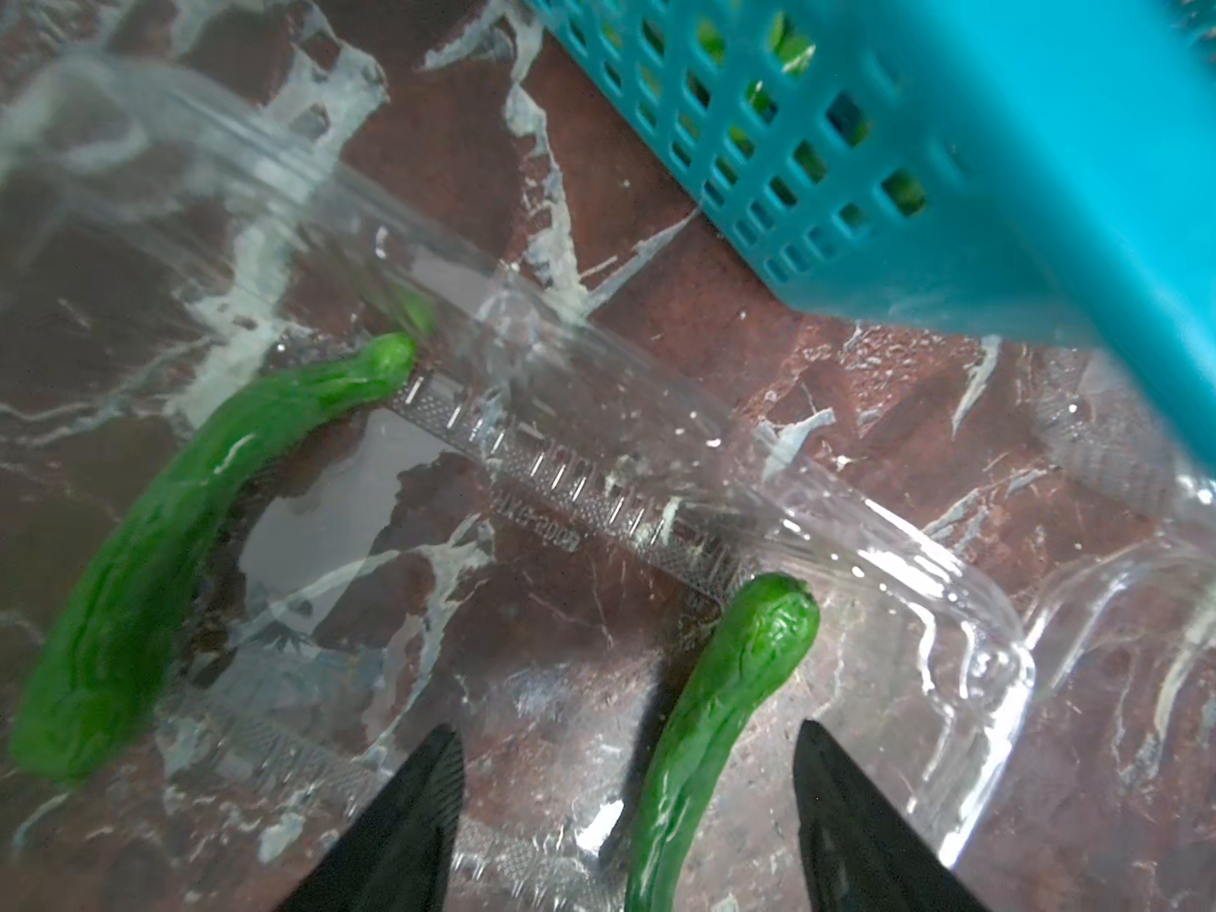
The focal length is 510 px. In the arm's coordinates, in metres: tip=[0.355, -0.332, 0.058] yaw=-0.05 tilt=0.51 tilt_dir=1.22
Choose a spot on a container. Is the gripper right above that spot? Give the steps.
Container: at (482, 565)
Going straight down, the gripper lands at: (602, 664)
Error right in the picture ~ -0.030 m
Error up in the picture ~ 0.026 m
Picture right, in the arm's axes = (cos(yaw), sin(yaw)) = (cos(-0.05), sin(-0.05)) = (0.999, -0.050)
Picture up, in the arm's axes = (-sin(yaw), cos(yaw)) = (0.050, 0.999)
Move = error right * picture right + error up * picture up = -0.030 * (0.999, -0.050) + 0.026 * (0.050, 0.999) = (-0.029, 0.027) m
New position = tip + move = (0.355, -0.332) + (-0.029, 0.027) = (0.326, -0.305) m
Distance to move = sqrt((-0.029)**2 + 0.027**2) = 0.040 m
Lined up (within 0.02 m)? 0.040 >= 0.02, so no
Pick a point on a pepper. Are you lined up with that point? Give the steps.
Pepper: at (92, 688)
Going straight down, the gripper lands at: (602, 664)
Error right in the picture ~ -0.105 m
Error up in the picture ~ 0.008 m (as if seen from straight overhead; perspective puts the point's pixel below the landing spot)
Picture right, in the arm's axes = (cos(yaw), sin(yaw)) = (cos(-0.05), sin(-0.05)) = (0.999, -0.050)
Picture up, in the arm's axes = (-sin(yaw), cos(yaw)) = (0.050, 0.999)
Move = error right * picture right + error up * picture up = -0.105 * (0.999, -0.050) + 0.008 * (0.050, 0.999) = (-0.104, 0.013) m
New position = tip + move = (0.355, -0.332) + (-0.104, 0.013) = (0.251, -0.319) m
Distance to move = sqrt((-0.104)**2 + 0.013**2) = 0.105 m
Lined up (within 0.02 m)? 0.105 >= 0.02, so no
